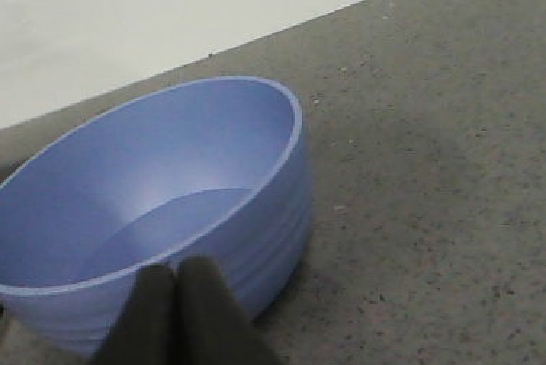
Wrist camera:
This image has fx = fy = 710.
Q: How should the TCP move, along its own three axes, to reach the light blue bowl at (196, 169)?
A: 12 mm to the right, then 80 mm down, then 234 mm forward.
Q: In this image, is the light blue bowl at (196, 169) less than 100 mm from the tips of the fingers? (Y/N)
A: N.
